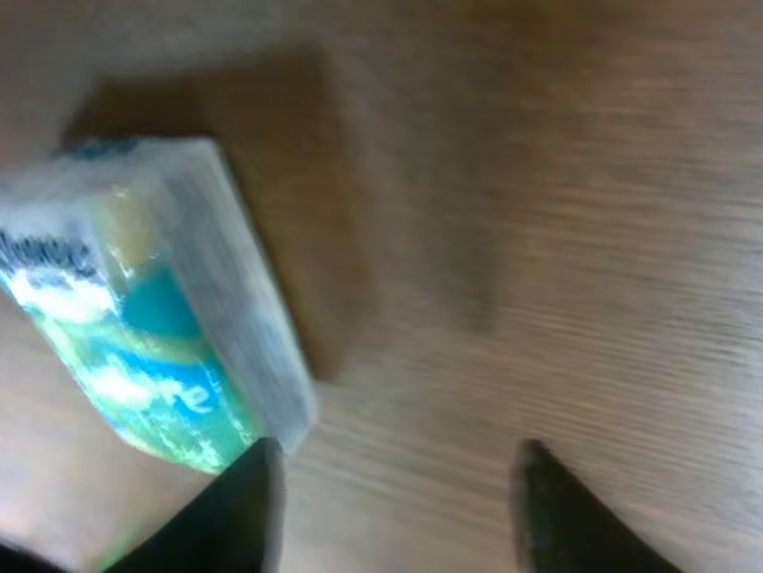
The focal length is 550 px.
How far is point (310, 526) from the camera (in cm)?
20.5
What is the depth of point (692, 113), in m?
0.07
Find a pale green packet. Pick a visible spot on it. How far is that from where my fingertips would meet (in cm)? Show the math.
Where the fingertips would meet: pixel (393, 467), depth ≈ 9.5 cm
Pale green packet: pixel (111, 235), depth ≈ 8.8 cm
Forward = object depth - fingertip depth = 8.8 - 9.5 = -0.7 cm
Right of the fingertips ≈ -4.5 cm
Down from the fingertips ≈ -4.0 cm
Distance = sqrt(forward^2 + right^2 + down^2) = sqrt((-0.7)^2 + (-4.5)^2 + (-4.0)^2) = 6.1 cm
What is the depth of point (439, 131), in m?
0.09
